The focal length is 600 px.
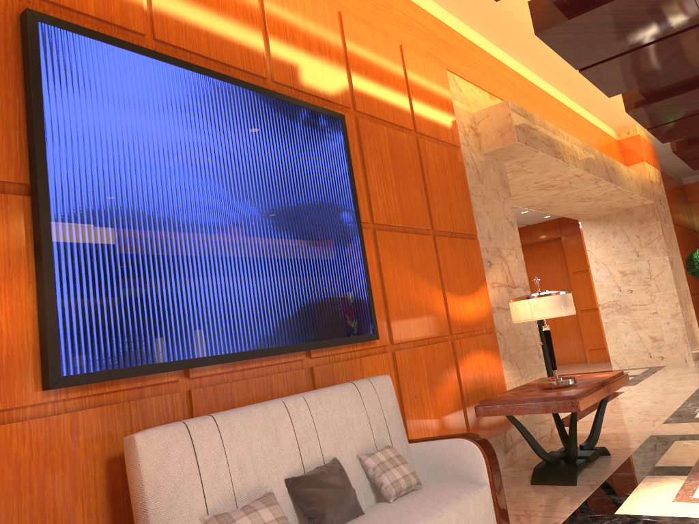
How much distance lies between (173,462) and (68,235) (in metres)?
0.92

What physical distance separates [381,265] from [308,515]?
1.84 meters

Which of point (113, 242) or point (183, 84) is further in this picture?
point (183, 84)

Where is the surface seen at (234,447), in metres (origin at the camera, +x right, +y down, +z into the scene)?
(-0.45, 0.82, 2.37)

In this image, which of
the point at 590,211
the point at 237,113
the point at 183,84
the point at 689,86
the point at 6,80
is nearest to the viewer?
the point at 6,80

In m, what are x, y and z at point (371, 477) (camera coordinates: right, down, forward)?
(0.10, 1.13, 2.84)

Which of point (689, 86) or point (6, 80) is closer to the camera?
point (6, 80)

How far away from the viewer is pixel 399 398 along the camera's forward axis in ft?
12.6

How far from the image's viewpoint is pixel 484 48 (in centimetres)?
657

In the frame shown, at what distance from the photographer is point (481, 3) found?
19.4ft

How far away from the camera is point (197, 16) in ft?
10.3

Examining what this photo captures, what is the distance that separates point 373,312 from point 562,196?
5.82m

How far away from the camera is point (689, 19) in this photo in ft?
16.0

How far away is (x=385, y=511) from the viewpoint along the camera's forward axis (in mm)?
2614

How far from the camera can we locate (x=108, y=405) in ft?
7.54

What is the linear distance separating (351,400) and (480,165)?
3.37 meters

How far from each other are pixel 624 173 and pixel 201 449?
332 inches

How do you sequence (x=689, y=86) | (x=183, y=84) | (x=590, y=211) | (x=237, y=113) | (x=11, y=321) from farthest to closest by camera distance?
(x=590, y=211) > (x=689, y=86) > (x=237, y=113) > (x=183, y=84) > (x=11, y=321)

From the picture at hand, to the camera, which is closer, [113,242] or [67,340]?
[67,340]

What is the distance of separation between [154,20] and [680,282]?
10582mm

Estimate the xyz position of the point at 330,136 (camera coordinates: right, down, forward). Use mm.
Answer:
(-120, -625, 3743)

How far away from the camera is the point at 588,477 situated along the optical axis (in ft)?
13.6

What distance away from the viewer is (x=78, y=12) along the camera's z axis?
2596 millimetres
